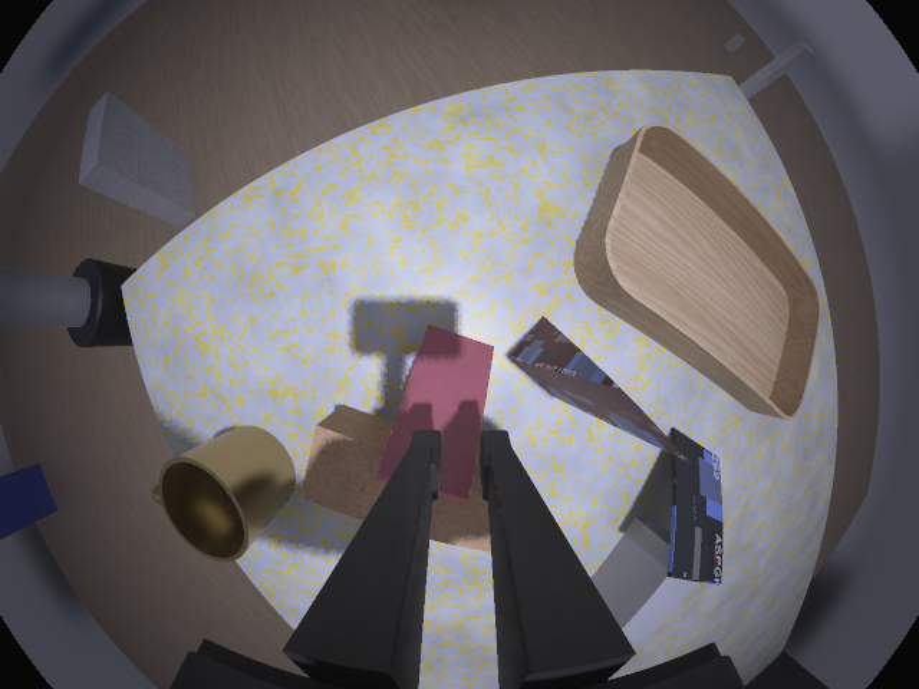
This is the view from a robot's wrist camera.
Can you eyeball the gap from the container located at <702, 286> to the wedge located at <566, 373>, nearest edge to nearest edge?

roughly 3 cm

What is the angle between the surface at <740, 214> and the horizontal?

roughly 90 degrees

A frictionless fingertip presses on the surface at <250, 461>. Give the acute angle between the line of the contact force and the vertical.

roughly 90 degrees

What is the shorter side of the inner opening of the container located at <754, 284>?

roughly 15 cm

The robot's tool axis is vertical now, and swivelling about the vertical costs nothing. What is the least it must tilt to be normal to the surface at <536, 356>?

roughly 90 degrees

